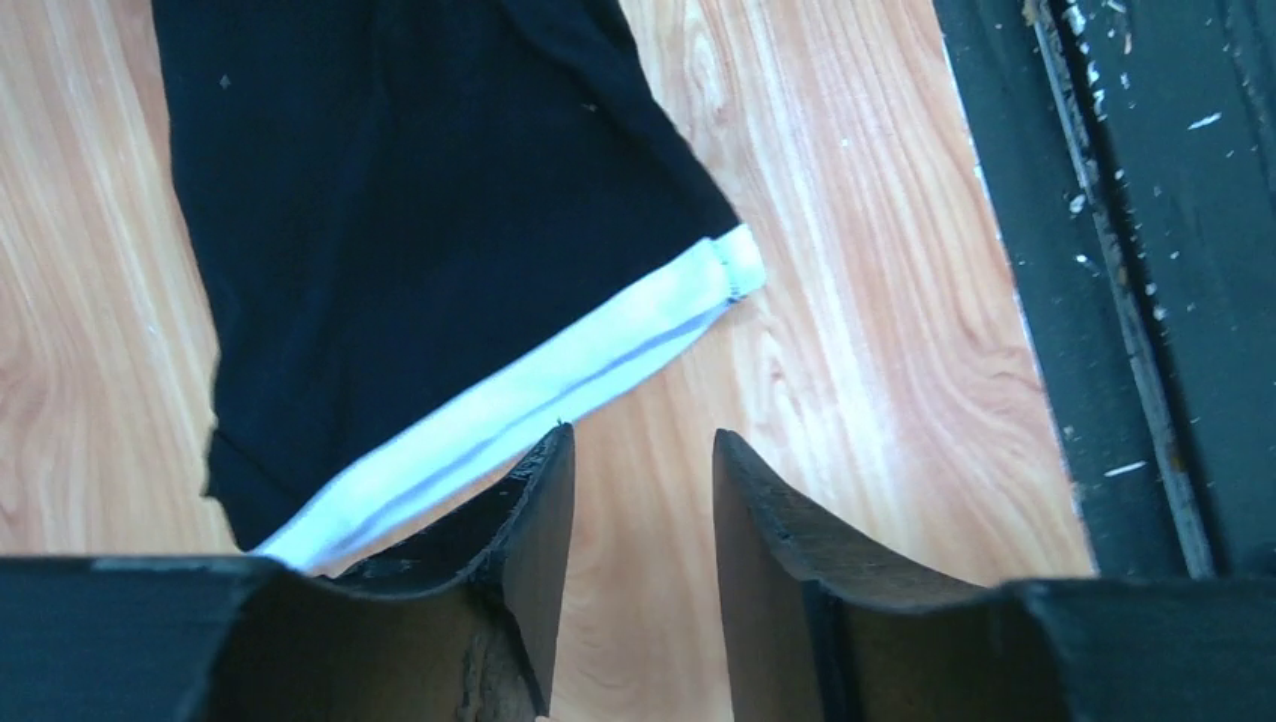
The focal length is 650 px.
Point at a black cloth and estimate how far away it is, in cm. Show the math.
Pixel: (440, 179)
Edges: (202, 274), (734, 214)
Size in pixels = √((734 - 202)² + (274 - 214)²) = 535 px
Actual size ≈ 19.3 cm
Distance from the camera = focal length · actual size / size in pixels = 650 · 19.3 / 535 = 23.4 cm
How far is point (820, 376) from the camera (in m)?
0.215
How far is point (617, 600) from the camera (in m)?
0.226
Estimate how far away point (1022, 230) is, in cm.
21.3
